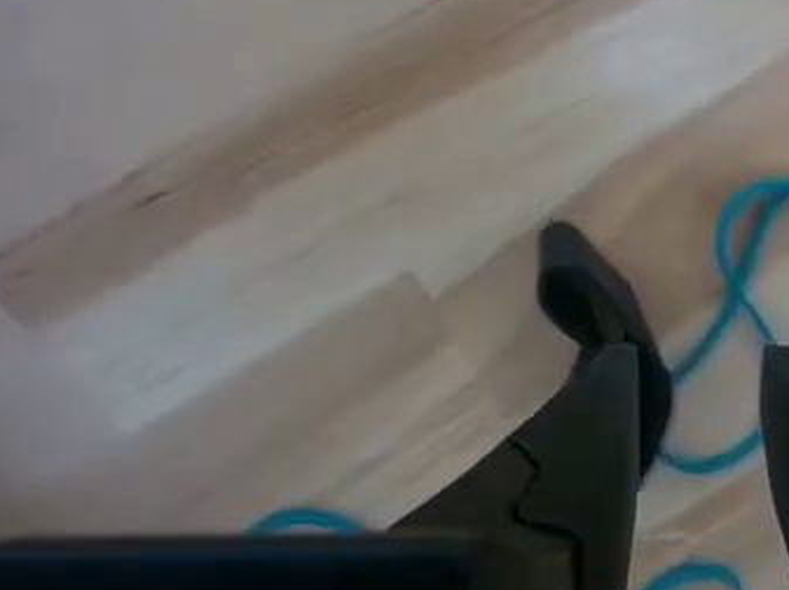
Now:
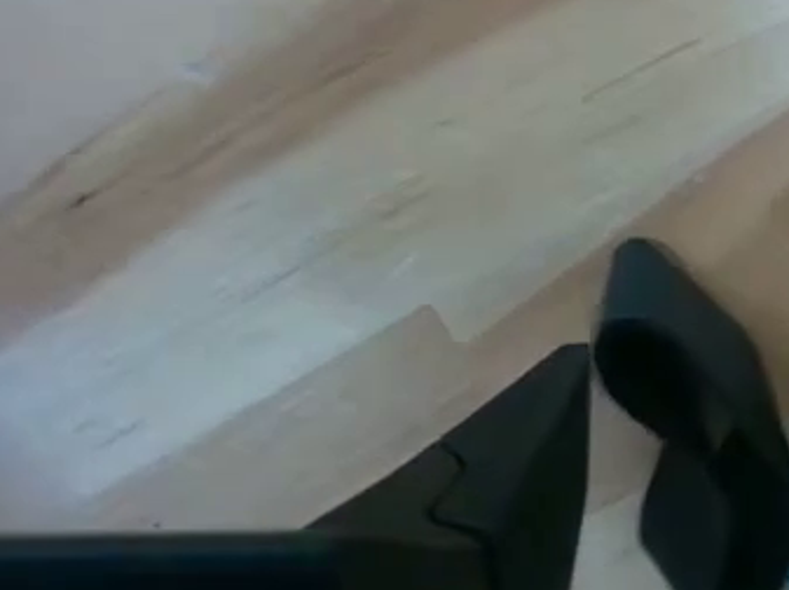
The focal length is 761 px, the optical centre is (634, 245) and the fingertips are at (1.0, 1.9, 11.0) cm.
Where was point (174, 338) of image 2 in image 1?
[217, 299]
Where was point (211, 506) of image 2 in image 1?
[234, 432]
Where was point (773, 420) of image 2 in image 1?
[651, 342]
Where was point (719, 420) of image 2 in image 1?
[614, 335]
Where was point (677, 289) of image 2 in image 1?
[589, 258]
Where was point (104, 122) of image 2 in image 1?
[180, 140]
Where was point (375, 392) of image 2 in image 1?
[368, 334]
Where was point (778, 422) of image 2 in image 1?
[654, 343]
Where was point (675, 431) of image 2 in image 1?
[586, 339]
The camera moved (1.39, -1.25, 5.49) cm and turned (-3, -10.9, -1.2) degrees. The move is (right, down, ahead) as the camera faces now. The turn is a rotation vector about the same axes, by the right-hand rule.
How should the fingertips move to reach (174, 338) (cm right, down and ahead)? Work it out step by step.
Match in image 1: (217, 299)
Lens distortion: small
Without the rotation = (217, 299) rotated by (3, 10.9, 1.2) degrees = (389, 250)
Disparity in x = 389 - 174 = 215 px
Pixels from centre = 389 - 634 = -245 px
Depth = (focal length * move right - pixels from centre * move ahead) / disparity = (761 * 1.39 - (-245) * 5.49) / 215 = (1057.79 - (-1345.05)) / 215 = 2402.84 / 215 = 11.2 cm
Right of the camera = (x - centre x) * depth / focal length = (174 - 634) * 11.2 / 761 = -6.8 cm
Down from the camera = (y - centre y) * depth / focal length = (338 - 245) * 11.2 / 761 = 1.4 cm
Offset = (right, down, depth) - fingertips = (-6.8, 1.4, 11.2) - (1.0, 1.9, 11.0) = (-7.8, -0.5, 0.2) cm
Between the fingers? no
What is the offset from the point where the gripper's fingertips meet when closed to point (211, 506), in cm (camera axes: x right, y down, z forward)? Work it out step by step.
Match in image 1: (234, 432)
Lens distortion: small
Without the rotation = (234, 432) rotated by (3, 10.9, 1.2) degrees = (404, 372)
Disparity in x = 404 - 211 = 193 px
Pixels from centre = 404 - 634 = -230 px
Depth = (focal length * move right - pixels from centre * move ahead) / disparity = (761 * 1.39 - (-230) * 5.49) / 193 = (1057.79 - (-1262.7)) / 193 = 2320.49 / 193 = 12.0 cm
Right of the camera = (x - centre x) * depth / focal length = (211 - 634) * 12.0 / 761 = -6.7 cm
Down from the camera = (y - centre y) * depth / focal length = (506 - 245) * 12.0 / 761 = 4.1 cm
Offset = (right, down, depth) - fingertips = (-6.7, 4.1, 12.0) - (1.0, 1.9, 11.0) = (-7.7, 2.2, 1.0) cm
Between the fingers? no
